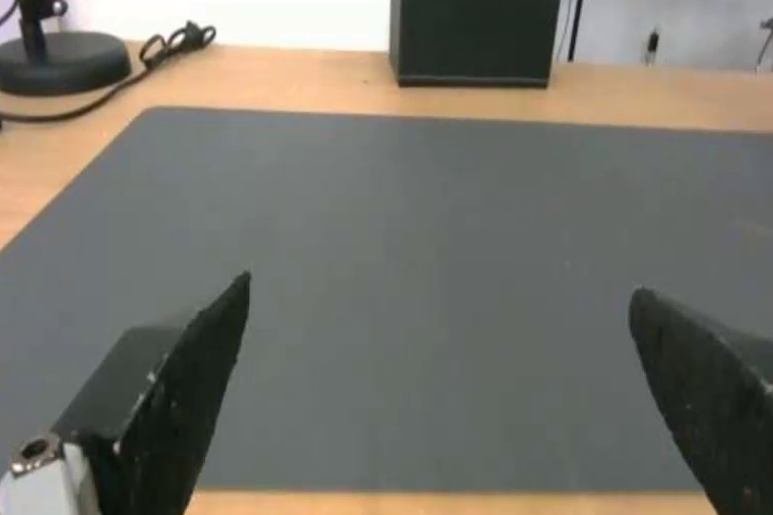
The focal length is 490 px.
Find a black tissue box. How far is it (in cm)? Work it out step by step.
Position in the image: (472, 26)
Edges: (390, 25), (555, 33)
Span in pixels = √((555 − 390)² + (33 − 25)²) = 165 px
Actual span ≈ 20.6 cm
Distance = focal length × actual span ÷ span in pixels = 490 × 20.6 ÷ 165 = 61.2 cm
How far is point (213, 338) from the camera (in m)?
0.108
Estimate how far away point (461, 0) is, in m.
0.591
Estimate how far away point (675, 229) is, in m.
0.396
